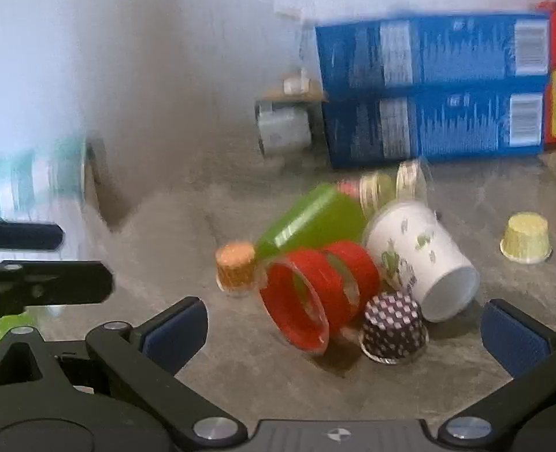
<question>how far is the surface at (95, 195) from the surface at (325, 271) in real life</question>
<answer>0.771m</answer>
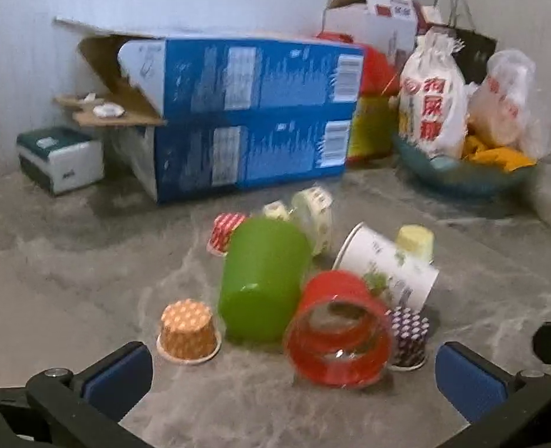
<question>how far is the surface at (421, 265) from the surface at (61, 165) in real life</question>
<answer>0.465m</answer>
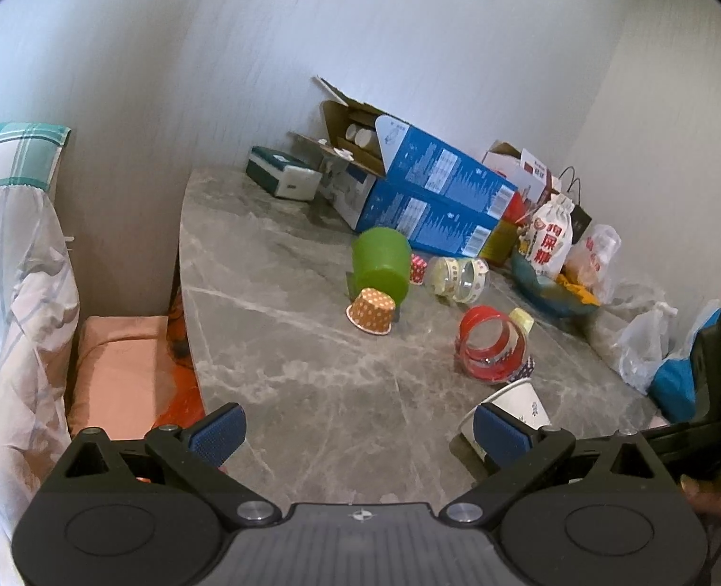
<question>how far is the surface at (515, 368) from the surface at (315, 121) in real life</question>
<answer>0.628m</answer>
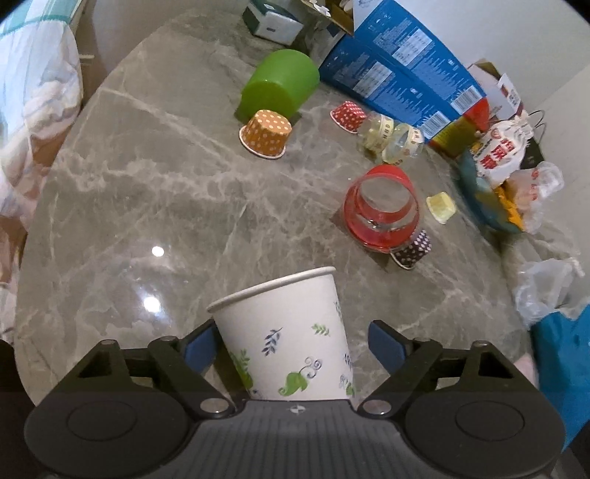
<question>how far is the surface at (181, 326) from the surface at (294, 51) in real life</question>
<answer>0.304m</answer>
